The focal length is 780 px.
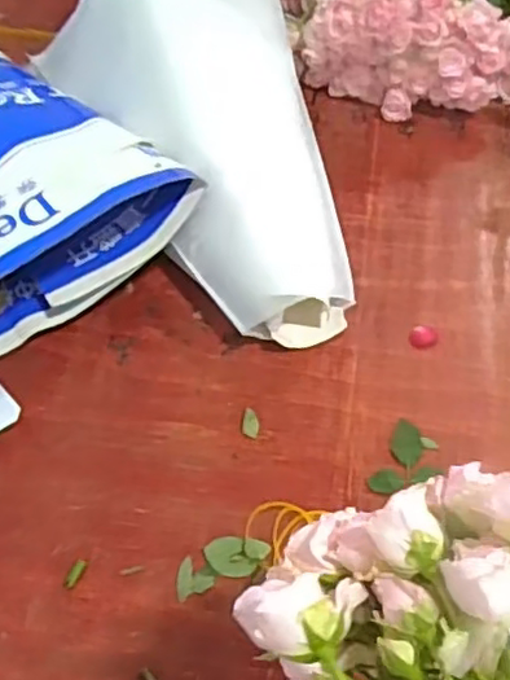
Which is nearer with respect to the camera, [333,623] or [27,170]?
[333,623]

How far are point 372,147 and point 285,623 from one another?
63.9 cm

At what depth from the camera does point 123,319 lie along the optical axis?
2.261ft

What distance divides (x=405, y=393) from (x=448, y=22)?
0.37m

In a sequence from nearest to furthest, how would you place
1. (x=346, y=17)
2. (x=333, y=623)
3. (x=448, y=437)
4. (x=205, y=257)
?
1. (x=333, y=623)
2. (x=448, y=437)
3. (x=205, y=257)
4. (x=346, y=17)

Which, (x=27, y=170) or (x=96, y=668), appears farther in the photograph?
(x=27, y=170)

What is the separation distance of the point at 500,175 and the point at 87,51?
416 mm

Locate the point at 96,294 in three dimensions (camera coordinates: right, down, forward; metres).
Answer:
(-0.135, -0.036, 0.685)

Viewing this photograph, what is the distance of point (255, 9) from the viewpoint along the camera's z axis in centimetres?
80.4

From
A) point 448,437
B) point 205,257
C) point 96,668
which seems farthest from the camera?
point 205,257

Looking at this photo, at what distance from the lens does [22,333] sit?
66.7cm

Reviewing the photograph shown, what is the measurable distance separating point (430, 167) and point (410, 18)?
13.2 centimetres

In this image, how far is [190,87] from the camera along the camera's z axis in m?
0.72

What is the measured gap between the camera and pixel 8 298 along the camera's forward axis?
694 mm

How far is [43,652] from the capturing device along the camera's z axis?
0.52m

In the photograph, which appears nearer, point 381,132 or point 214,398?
point 214,398

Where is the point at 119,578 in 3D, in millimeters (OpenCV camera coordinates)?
(-99, 174, 551)

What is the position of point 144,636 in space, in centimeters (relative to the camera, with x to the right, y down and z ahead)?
(-7.9, 20.9, 52.6)

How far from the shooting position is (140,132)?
72.2 centimetres

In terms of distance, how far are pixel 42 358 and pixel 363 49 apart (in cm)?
43.1

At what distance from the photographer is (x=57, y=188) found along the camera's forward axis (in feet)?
2.14

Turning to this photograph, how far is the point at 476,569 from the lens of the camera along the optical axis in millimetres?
249

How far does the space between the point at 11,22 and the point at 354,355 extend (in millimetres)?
597
